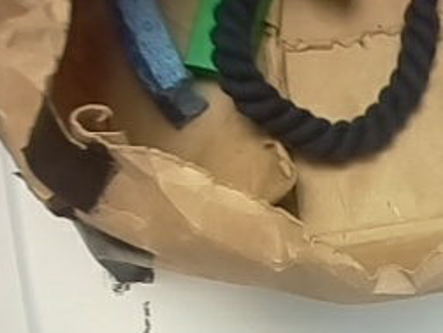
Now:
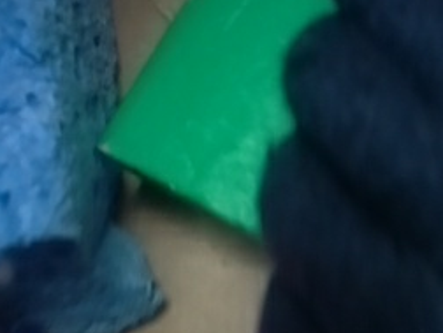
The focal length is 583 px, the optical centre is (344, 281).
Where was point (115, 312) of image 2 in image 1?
[196, 105]
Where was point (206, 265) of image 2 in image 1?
[215, 91]
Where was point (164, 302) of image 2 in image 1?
[207, 102]
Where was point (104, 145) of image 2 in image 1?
[184, 62]
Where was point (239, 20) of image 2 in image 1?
[206, 25]
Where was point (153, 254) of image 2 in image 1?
[201, 92]
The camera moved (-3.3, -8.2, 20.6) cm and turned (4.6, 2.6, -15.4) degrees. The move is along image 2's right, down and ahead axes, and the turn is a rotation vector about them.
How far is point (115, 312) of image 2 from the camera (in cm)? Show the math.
In image 1: (196, 105)
Lens distortion: small
Corrected for the turn = (196, 105) rotated by (-4.6, -2.6, 15.4) degrees = (217, 117)
Shift in y = 117 − 312 = -195 px
Pixels from centre = 117 − 281 = -164 px
Depth = (focal length × move down − pixels from centre × move ahead) / shift = (583 × (-8.2) − (-164) × 20.6) / (-195) = (-4780.6 − (-3378.4)) / (-195) = -1402.2 / (-195) = 7.2 cm
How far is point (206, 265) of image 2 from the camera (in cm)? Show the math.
In image 1: (215, 91)
Lens distortion: small
Corrected for the turn = (215, 91) rotated by (-4.6, -2.6, 15.4) degrees = (239, 109)
Shift in y = 109 − 265 = -156 px
Pixels from centre = 109 − 281 = -172 px
Depth = (focal length × move down − pixels from centre × move ahead) / shift = (583 × (-8.2) − (-172) × 20.6) / (-156) = (-4780.6 − (-3543.2)) / (-156) = -1237.4 / (-156) = 7.9 cm
